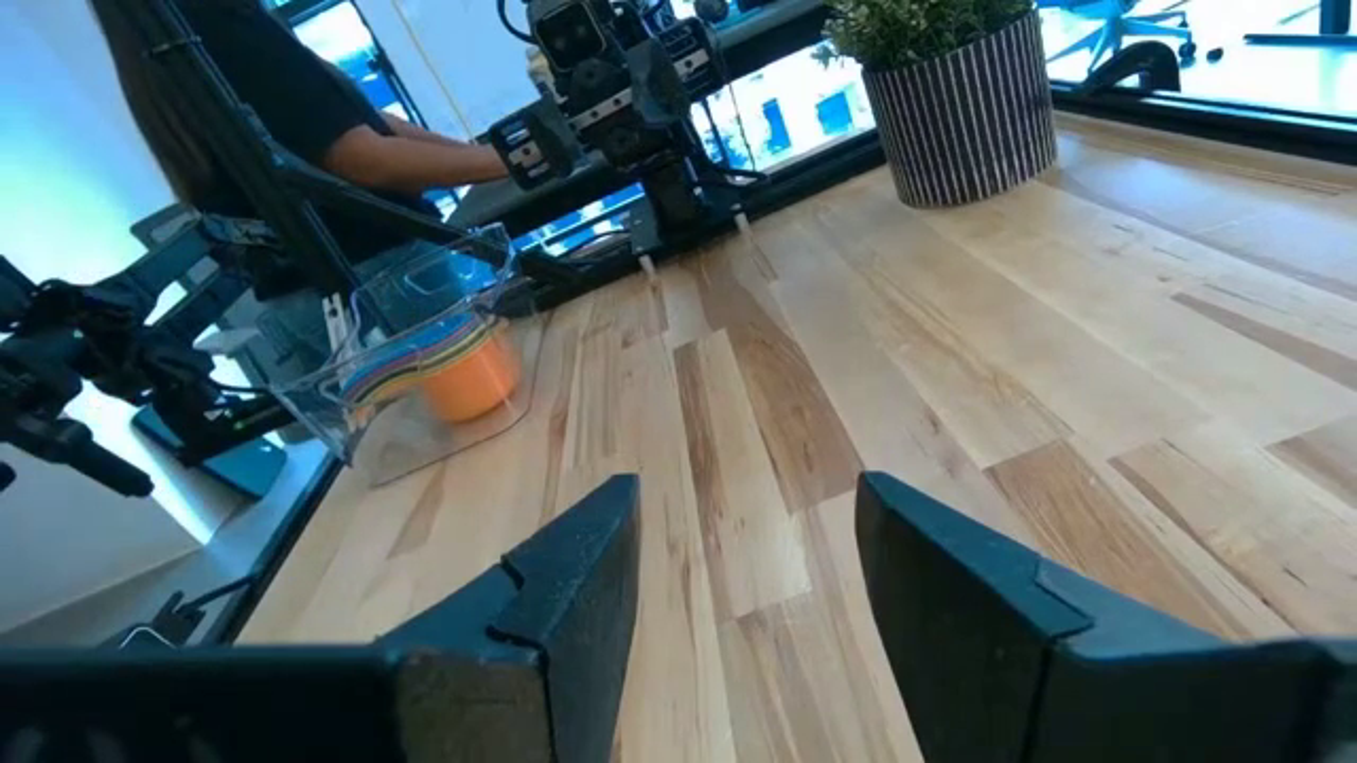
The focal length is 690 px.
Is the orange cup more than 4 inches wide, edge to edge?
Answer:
no
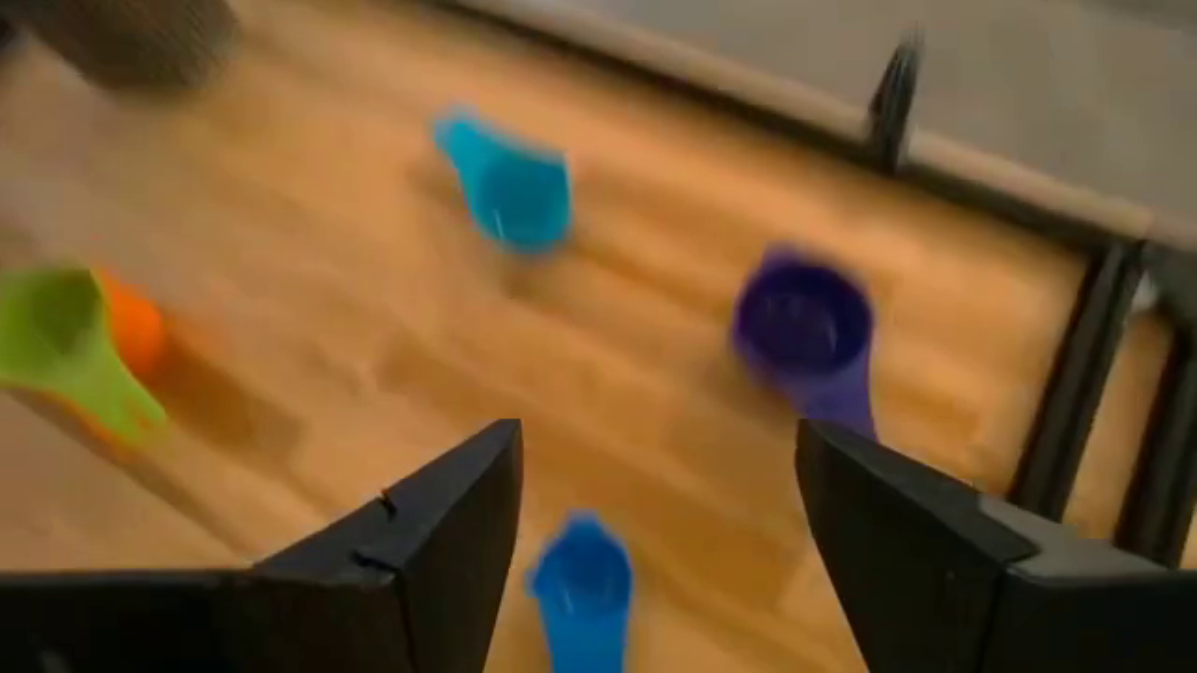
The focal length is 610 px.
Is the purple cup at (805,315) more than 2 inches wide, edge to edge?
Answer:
yes
